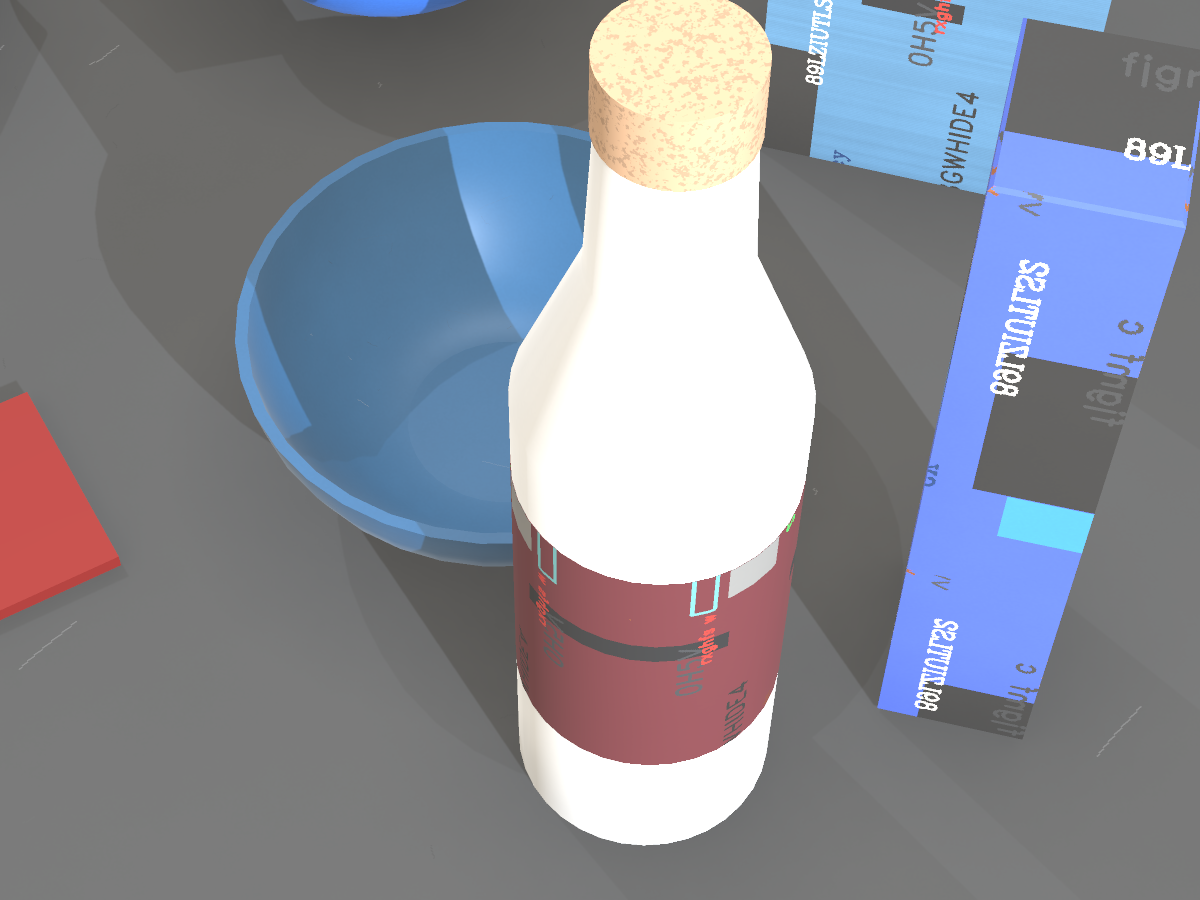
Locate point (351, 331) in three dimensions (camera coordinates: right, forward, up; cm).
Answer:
(-6.5, 64.3, 3.1)

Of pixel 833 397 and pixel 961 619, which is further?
pixel 833 397

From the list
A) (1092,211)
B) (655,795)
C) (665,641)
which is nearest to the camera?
(1092,211)

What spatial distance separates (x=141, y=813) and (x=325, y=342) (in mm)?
133

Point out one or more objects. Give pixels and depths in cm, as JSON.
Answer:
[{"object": "bottle", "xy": [659, 446], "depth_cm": 45.1}]

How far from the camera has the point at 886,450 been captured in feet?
2.10

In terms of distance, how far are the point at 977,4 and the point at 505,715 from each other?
22.0 cm

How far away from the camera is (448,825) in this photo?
576 mm

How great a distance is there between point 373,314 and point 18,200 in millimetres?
115

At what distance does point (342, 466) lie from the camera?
61.8 cm

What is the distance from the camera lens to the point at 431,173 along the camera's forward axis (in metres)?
0.65

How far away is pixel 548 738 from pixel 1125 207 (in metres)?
0.19

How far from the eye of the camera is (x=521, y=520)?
494mm

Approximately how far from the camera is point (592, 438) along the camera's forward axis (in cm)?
45.5

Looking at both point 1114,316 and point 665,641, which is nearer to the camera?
point 1114,316

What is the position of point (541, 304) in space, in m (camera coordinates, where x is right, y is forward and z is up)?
(-0.016, 0.658, 0.039)

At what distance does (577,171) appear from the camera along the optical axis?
0.65m

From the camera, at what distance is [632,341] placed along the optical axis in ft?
1.44
